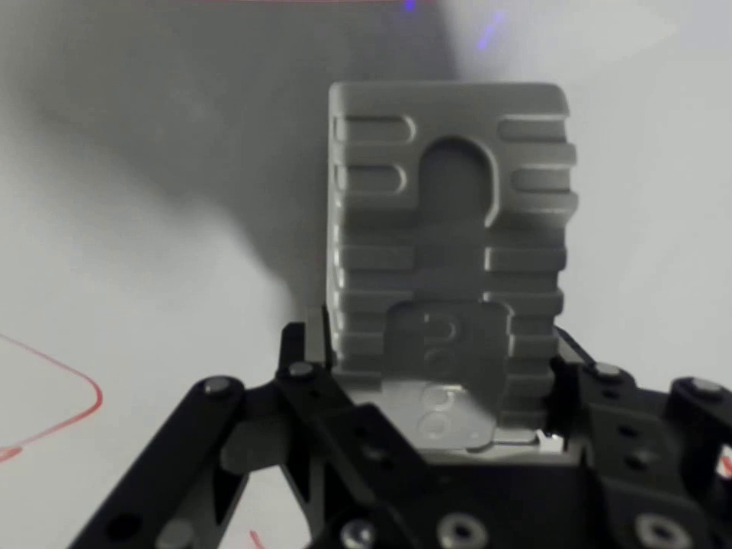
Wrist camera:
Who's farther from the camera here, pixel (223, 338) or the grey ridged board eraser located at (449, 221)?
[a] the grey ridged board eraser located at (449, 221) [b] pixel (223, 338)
[b]
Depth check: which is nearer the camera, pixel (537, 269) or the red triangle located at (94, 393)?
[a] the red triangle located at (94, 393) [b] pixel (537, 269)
[b]
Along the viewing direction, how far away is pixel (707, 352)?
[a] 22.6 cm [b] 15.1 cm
[a]
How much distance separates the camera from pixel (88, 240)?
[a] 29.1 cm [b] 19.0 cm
[b]
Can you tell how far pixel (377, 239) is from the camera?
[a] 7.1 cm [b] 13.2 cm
[b]
